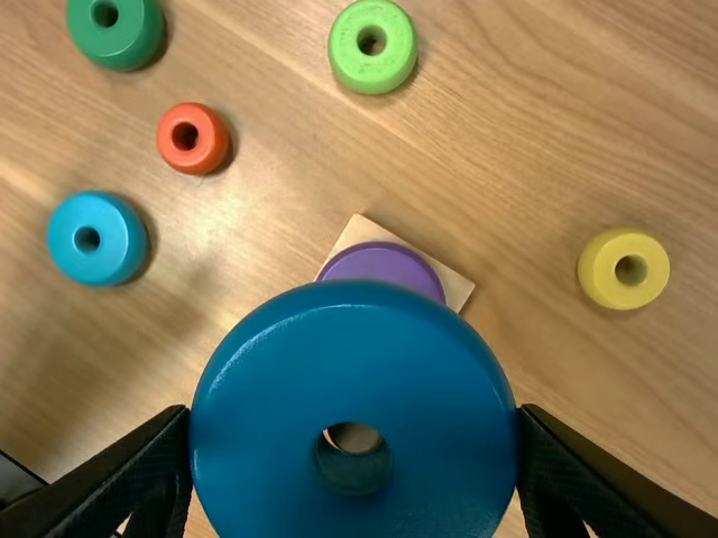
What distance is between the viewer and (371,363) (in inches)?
3.18

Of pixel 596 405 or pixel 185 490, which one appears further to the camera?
pixel 596 405

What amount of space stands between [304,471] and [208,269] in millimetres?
227

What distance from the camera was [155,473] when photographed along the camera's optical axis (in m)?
0.080

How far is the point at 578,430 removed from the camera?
0.919 feet

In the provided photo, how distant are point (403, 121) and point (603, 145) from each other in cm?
12.2

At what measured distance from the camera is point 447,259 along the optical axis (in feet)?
0.908

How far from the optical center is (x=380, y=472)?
0.090m

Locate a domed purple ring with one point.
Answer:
[380, 263]

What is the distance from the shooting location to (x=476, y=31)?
0.262m

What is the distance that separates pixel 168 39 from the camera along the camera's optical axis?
0.279m

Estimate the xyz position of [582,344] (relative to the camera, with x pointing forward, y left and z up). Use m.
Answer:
(0.275, -0.147, -0.047)

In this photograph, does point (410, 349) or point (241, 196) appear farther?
point (241, 196)

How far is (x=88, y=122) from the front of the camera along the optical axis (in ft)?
0.947

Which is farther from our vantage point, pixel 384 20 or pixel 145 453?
pixel 384 20

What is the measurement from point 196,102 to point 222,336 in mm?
155

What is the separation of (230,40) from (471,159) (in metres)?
0.171

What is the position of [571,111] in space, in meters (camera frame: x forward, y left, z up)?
(0.262, -0.133, 0.097)
